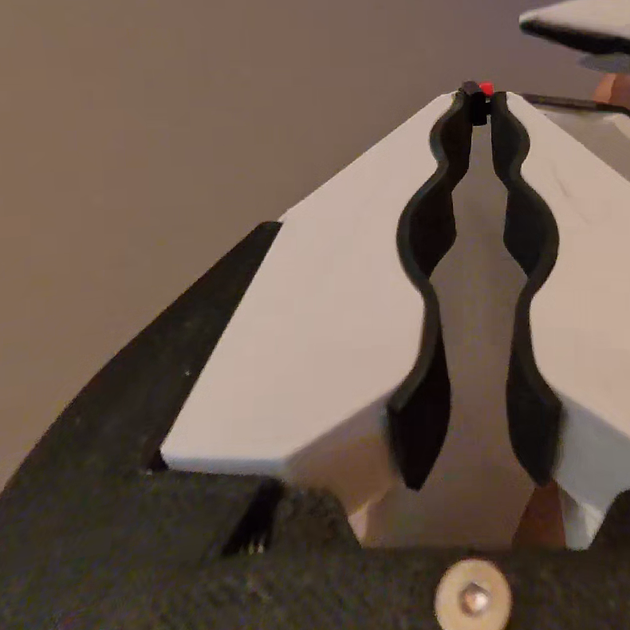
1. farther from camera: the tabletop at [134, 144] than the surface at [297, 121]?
No.
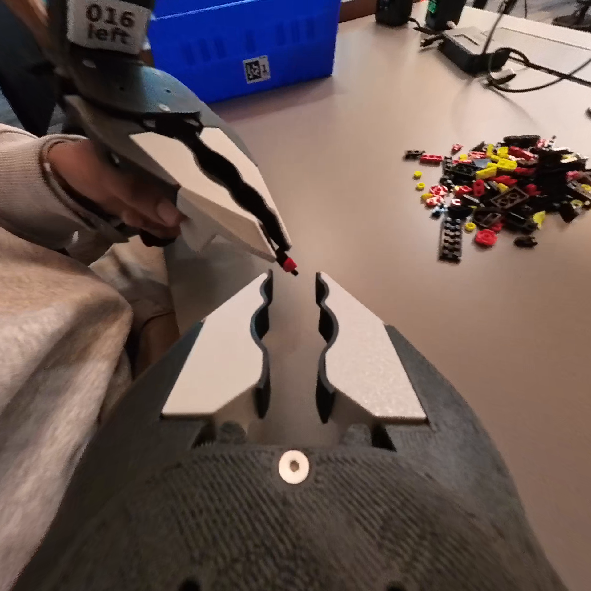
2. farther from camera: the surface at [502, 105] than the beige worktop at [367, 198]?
Yes.
